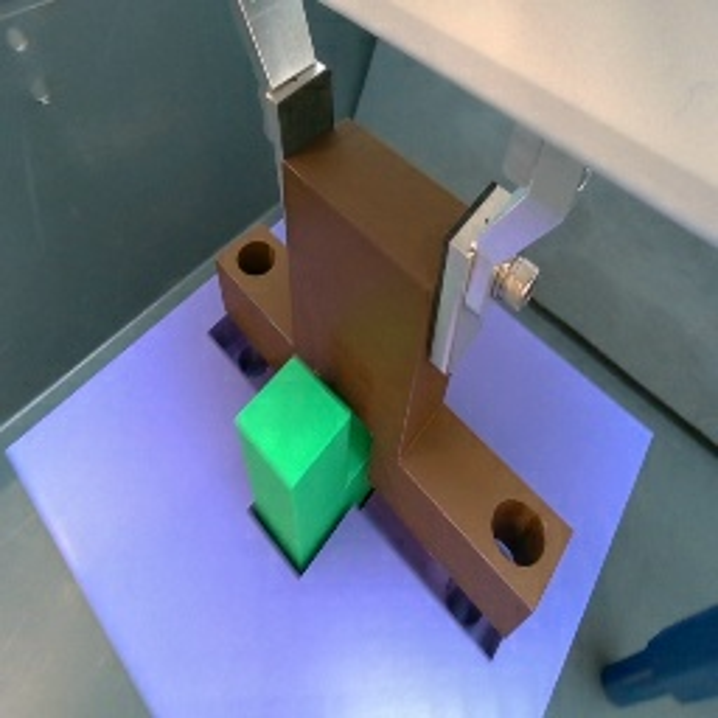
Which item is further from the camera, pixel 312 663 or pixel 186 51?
pixel 186 51

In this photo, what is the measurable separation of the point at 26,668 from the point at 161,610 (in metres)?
0.092

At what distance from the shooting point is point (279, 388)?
0.162 metres

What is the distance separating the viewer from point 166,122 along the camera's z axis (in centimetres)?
28.5

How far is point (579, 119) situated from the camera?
0.066 metres

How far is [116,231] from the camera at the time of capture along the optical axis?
282 mm

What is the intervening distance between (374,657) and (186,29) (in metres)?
0.290

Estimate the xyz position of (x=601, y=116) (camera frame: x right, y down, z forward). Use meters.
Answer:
(0.037, -0.027, 0.064)

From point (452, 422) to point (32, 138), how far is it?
0.248 metres

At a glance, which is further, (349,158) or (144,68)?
(144,68)

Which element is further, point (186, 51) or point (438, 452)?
point (186, 51)

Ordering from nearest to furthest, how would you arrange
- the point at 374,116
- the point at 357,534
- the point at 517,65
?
the point at 517,65
the point at 357,534
the point at 374,116

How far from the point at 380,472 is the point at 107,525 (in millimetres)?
119

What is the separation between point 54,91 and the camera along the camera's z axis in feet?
0.779

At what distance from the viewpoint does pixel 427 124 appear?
1.202 feet

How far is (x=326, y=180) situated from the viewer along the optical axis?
5.20 inches

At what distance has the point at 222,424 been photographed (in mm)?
215

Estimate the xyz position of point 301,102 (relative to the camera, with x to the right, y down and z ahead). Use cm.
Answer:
(-1.5, -5.8, 13.3)

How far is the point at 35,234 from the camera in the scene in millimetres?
249

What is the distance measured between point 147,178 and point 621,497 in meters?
0.310

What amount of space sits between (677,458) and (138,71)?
1.287 feet

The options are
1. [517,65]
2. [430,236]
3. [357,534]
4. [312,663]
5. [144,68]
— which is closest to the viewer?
[517,65]

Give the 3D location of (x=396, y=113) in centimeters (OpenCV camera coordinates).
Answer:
(4.0, -16.0, 37.9)
